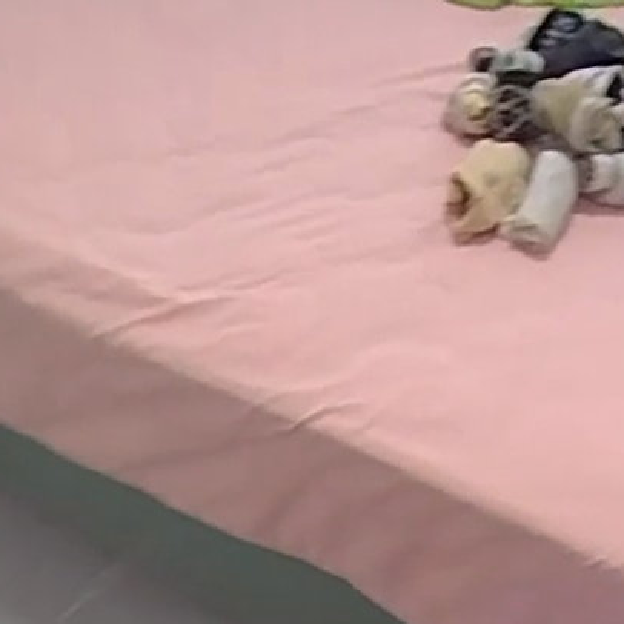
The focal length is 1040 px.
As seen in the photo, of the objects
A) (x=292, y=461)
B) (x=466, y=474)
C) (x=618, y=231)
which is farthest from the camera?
(x=618, y=231)

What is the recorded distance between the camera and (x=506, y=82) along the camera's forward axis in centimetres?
112.5

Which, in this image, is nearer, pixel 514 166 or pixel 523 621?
pixel 523 621

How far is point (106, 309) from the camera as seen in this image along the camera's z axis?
1004 millimetres

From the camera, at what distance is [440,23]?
4.393 ft

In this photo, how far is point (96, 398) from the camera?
3.464 ft

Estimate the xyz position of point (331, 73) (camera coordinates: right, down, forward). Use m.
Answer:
(0.024, -0.293, 1.255)

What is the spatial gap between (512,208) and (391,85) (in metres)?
0.278

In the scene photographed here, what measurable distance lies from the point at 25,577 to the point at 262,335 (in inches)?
25.82

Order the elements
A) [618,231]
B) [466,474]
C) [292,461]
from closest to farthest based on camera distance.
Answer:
[466,474] → [292,461] → [618,231]

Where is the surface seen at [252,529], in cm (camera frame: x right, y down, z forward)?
(-5.8, 21.6, 105.0)

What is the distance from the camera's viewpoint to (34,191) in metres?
1.106

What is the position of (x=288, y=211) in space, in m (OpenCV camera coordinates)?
(-0.025, -0.106, 1.084)

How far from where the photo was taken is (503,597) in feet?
2.975

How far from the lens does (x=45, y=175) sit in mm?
1115

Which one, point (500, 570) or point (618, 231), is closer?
point (500, 570)

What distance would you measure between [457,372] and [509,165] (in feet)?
0.818

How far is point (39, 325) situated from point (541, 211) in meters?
0.514

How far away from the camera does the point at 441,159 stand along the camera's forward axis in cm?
114.2

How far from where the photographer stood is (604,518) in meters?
0.836

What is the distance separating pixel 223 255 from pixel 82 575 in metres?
0.572

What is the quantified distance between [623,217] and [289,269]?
1.158 feet

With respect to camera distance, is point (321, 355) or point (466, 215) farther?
point (466, 215)
